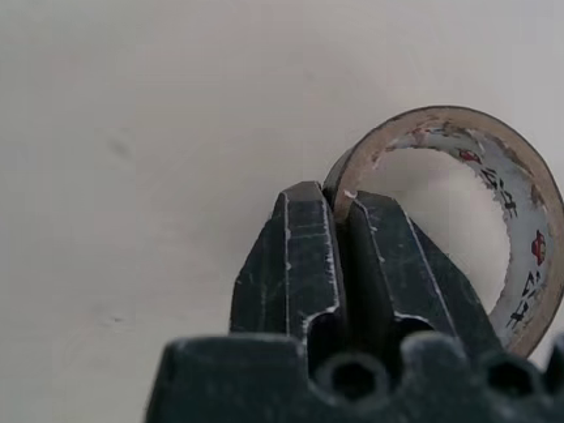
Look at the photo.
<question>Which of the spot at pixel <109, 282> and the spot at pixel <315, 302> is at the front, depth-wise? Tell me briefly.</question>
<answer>The spot at pixel <315, 302> is the nearer one.</answer>
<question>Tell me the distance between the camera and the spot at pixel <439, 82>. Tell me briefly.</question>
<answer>Around 11.7 centimetres.</answer>
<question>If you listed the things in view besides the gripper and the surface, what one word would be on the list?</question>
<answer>Tape</answer>
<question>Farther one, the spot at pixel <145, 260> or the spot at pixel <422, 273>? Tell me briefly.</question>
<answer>The spot at pixel <145, 260> is farther.</answer>
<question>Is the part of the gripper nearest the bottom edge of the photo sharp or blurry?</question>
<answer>Blurry and out of focus</answer>
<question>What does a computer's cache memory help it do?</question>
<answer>Access frequently used data faster</answer>
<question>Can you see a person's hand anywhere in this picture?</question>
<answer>No, there is no person's hand in view.</answer>
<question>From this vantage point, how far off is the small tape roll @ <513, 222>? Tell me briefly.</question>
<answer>It's 11.5 centimetres away.</answer>
